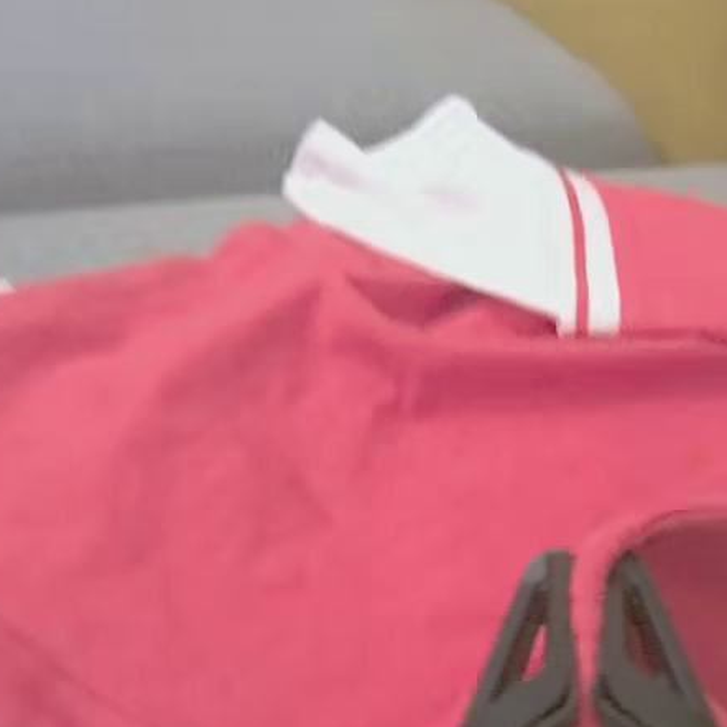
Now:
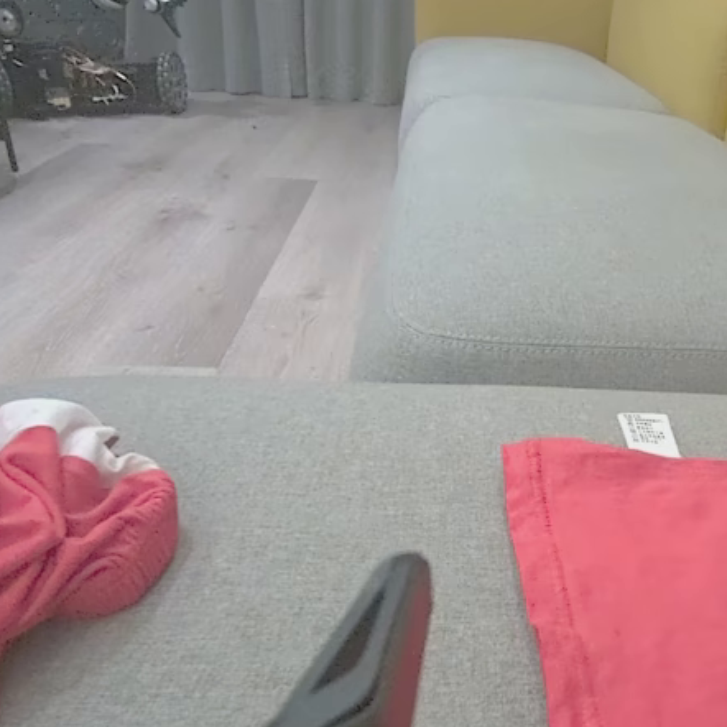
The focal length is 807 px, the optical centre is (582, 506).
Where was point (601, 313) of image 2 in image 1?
[112, 102]
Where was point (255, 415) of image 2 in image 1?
out of view
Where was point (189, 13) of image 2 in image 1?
out of view
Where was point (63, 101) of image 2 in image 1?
out of view
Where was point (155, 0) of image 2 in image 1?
out of view
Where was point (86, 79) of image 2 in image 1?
out of view
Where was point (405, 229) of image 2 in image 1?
out of view
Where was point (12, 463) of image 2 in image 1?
out of view
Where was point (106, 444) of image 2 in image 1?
out of view
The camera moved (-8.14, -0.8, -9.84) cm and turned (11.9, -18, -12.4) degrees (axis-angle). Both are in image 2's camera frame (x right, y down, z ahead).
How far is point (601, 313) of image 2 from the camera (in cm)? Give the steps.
Same point in image 1: (112, 102)
Lens distortion: too large to triangulate
Estimated depth ≈ 64.2 cm
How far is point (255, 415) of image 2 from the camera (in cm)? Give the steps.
Same point in image 1: out of view, so can't triangulate
Estimated depth ≈ 40.7 cm
